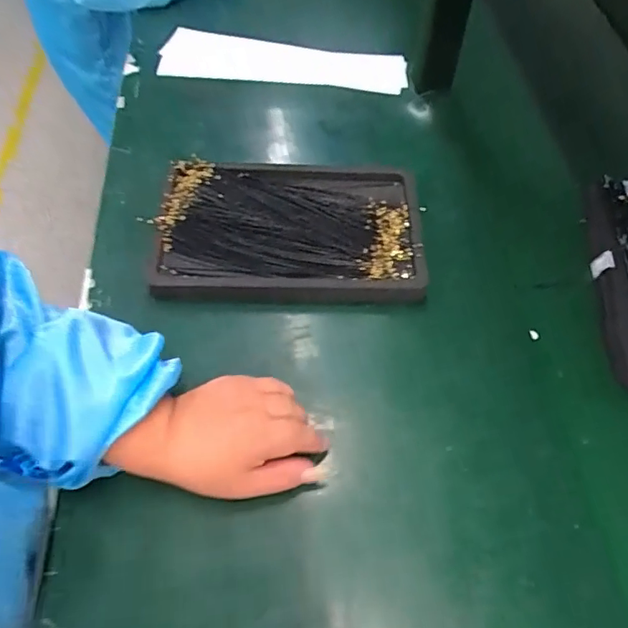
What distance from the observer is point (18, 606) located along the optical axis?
11.79 inches

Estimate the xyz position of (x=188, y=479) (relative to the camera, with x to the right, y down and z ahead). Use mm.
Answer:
(-84, 111, 336)

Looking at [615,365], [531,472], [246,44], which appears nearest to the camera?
[531,472]

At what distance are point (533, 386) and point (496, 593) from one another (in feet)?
0.55

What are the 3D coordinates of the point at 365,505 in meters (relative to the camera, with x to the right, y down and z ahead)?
(0.037, 0.138, 0.354)

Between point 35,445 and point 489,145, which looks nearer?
point 35,445

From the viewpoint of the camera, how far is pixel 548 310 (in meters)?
0.46

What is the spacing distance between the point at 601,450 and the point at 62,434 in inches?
15.30

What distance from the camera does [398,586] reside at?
12.79 inches

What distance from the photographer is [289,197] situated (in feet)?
1.65

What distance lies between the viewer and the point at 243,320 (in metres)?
0.47

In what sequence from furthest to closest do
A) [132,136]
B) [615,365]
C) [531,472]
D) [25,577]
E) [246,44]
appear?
[246,44], [132,136], [615,365], [531,472], [25,577]

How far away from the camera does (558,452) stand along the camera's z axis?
0.38 metres

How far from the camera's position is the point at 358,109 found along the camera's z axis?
23.96 inches

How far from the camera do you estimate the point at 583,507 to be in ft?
1.17

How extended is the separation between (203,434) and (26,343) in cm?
12.1

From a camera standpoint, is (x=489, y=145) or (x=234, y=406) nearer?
(x=234, y=406)

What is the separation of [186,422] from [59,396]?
0.08 metres

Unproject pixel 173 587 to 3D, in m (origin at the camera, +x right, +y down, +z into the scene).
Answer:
(-0.094, 0.183, 0.332)

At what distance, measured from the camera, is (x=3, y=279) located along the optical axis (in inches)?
12.96

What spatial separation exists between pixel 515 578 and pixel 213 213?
393 mm

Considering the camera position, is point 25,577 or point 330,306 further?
point 330,306

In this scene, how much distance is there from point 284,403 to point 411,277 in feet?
0.55
